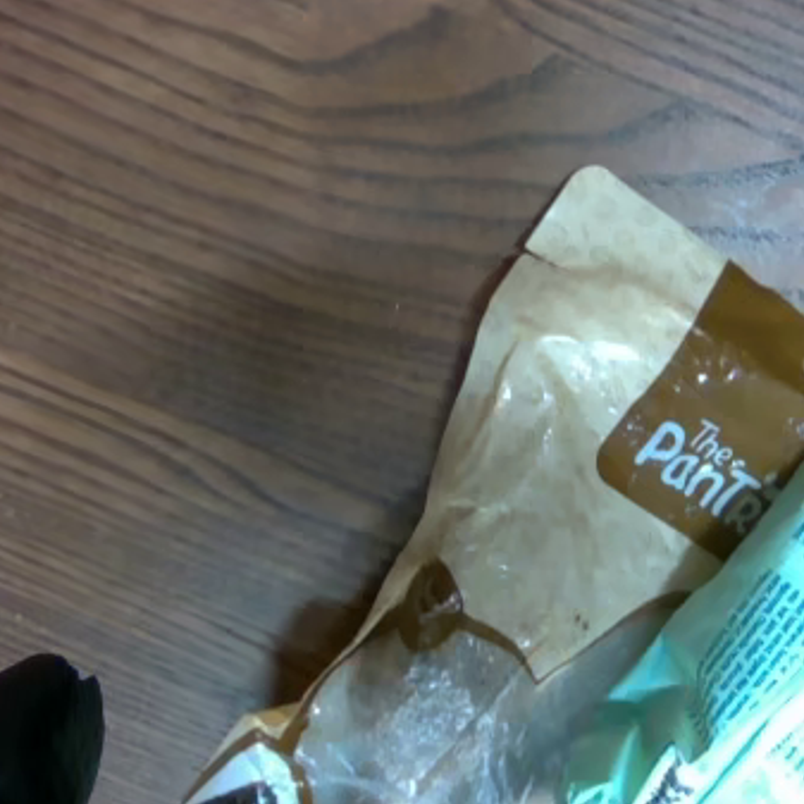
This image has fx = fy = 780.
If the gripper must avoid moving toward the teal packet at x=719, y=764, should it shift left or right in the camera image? left
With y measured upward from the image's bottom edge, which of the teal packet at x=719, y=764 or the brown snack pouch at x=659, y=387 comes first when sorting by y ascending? the teal packet
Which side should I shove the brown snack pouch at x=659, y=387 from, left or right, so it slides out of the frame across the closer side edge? left
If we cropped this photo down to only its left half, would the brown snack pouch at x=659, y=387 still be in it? no
